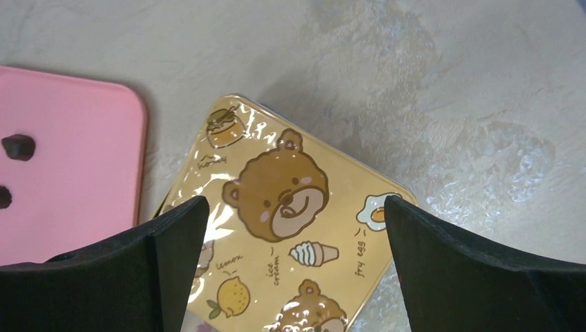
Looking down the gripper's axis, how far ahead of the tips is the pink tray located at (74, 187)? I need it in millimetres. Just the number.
120
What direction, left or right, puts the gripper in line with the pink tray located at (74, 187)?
left
